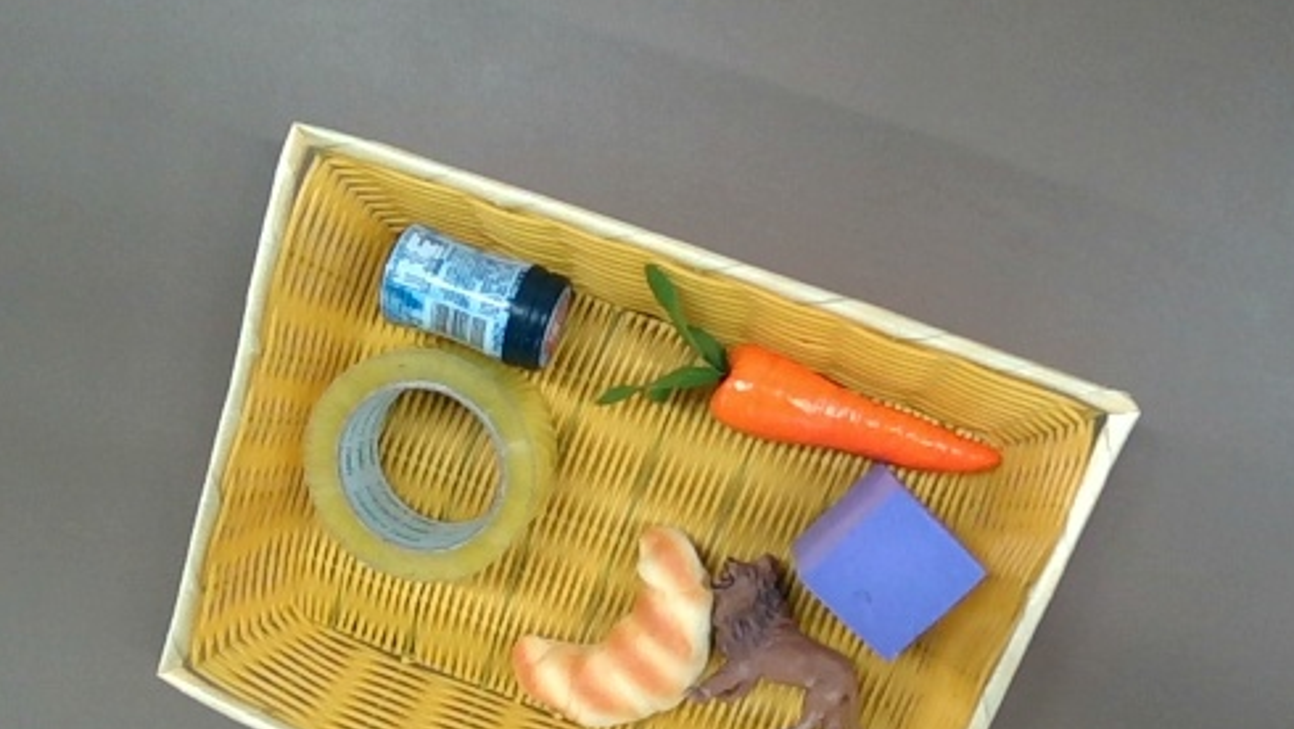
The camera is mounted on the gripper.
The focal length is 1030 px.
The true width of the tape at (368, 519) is 11.5cm.
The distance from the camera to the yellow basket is 54.2cm.
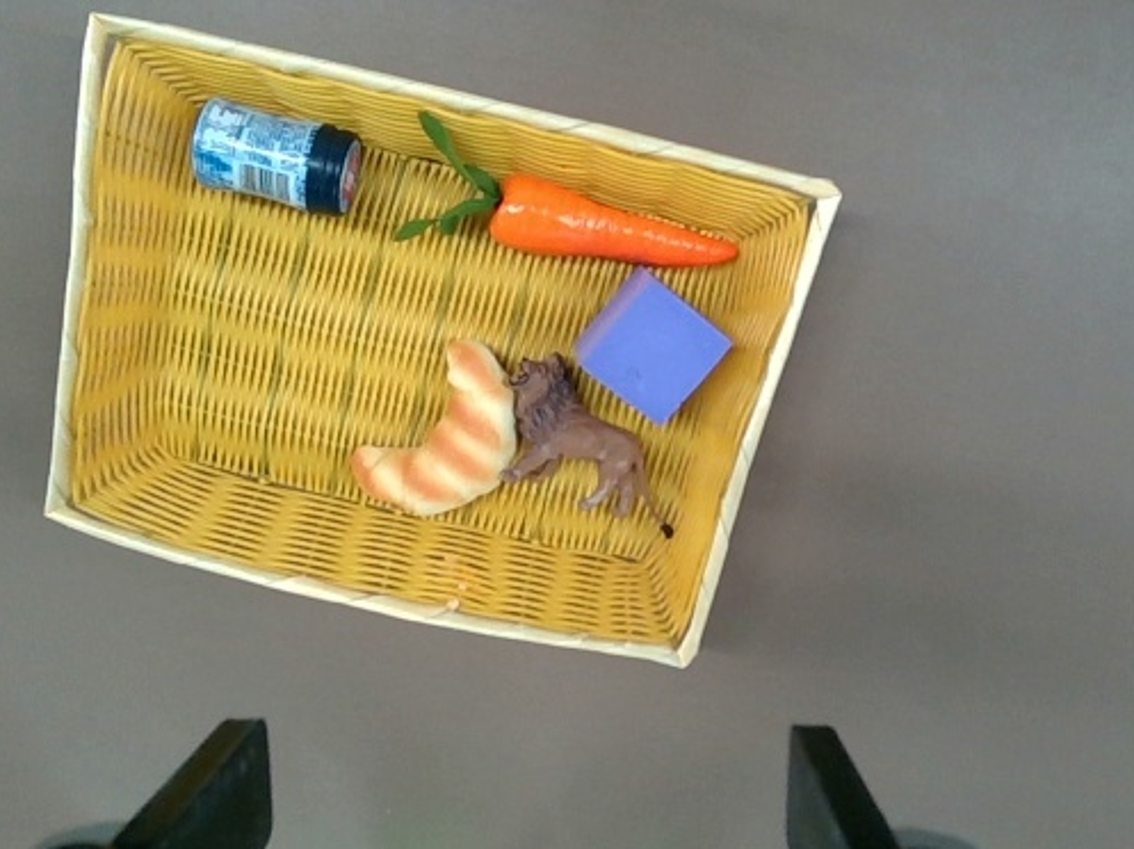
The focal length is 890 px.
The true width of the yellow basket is 38.1cm.
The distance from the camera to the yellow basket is 53.8cm.
